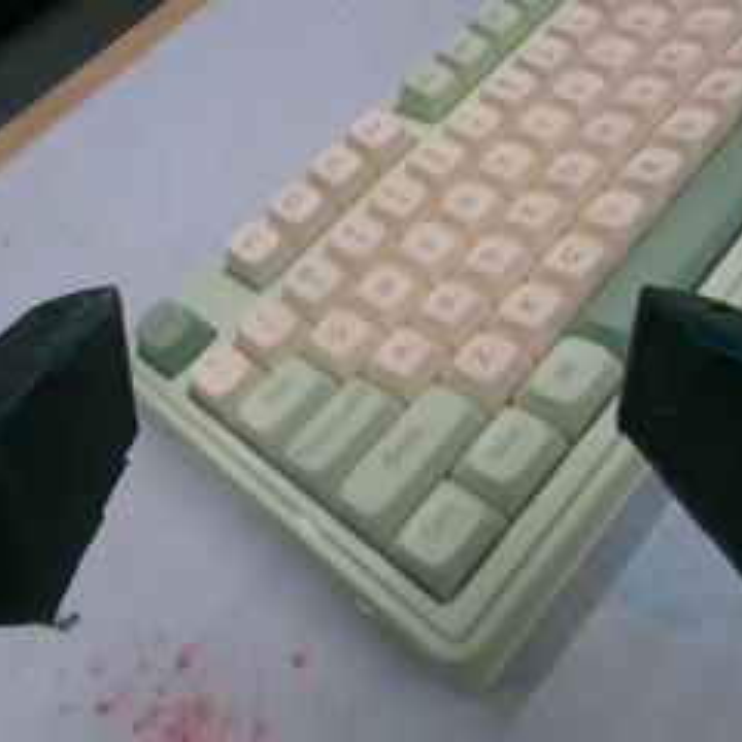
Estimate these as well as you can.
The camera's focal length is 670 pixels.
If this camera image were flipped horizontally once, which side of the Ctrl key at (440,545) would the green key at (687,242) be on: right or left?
left
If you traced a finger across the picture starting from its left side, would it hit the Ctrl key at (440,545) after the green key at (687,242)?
no
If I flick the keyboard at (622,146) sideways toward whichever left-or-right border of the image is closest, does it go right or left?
right
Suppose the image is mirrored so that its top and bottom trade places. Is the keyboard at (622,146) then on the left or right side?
right
